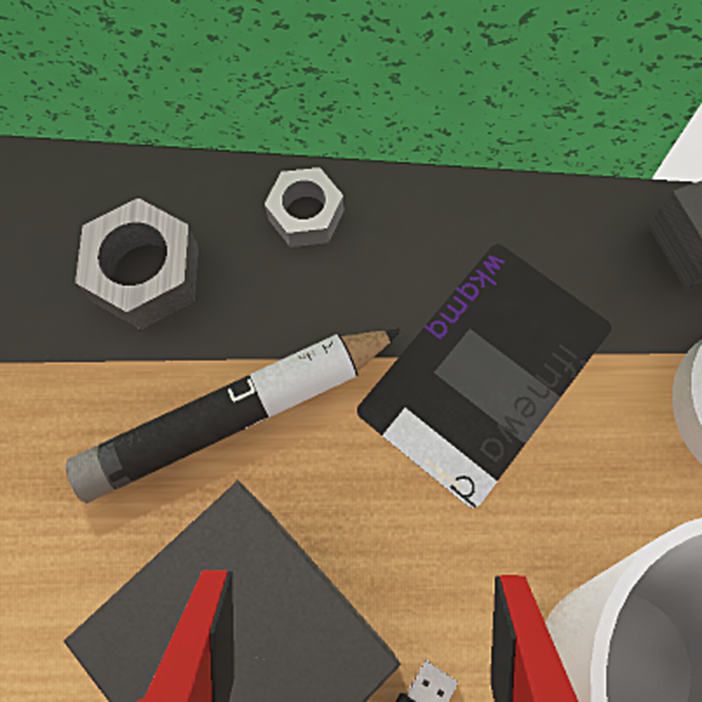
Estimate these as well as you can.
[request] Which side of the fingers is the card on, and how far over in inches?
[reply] right by 1.7
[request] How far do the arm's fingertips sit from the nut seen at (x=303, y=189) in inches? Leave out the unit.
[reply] 7.5
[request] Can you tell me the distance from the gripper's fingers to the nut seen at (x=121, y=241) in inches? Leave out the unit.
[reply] 7.6
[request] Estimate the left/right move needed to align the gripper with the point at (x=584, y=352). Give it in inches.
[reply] right by 3.1
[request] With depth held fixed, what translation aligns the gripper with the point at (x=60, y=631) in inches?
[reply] left by 3.9, down by 2.7
